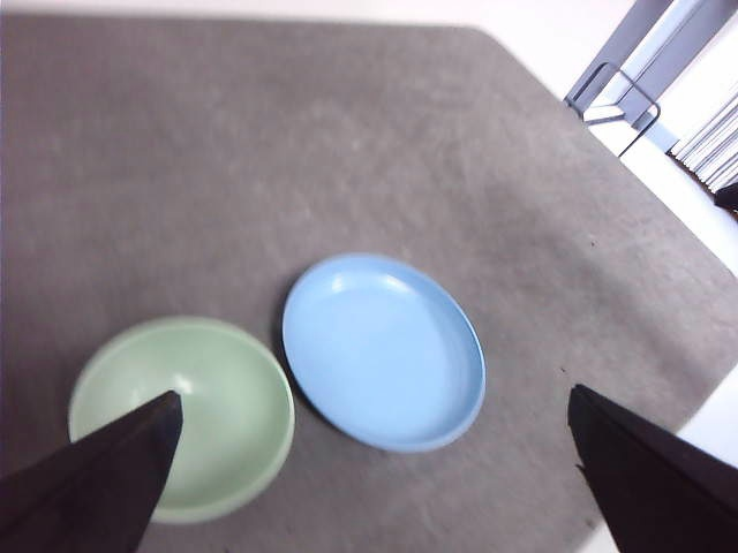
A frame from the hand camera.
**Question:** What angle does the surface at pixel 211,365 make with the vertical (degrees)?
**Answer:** Around 28 degrees.

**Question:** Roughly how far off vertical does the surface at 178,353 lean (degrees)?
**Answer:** Around 28 degrees.

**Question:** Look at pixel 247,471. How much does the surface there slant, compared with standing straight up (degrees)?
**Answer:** Around 48 degrees.

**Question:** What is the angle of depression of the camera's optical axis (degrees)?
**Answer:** Around 46 degrees.

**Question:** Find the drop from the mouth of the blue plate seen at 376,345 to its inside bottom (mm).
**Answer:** Around 16 millimeters.

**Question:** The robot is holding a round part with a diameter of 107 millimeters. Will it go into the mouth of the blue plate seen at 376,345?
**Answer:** Yes.

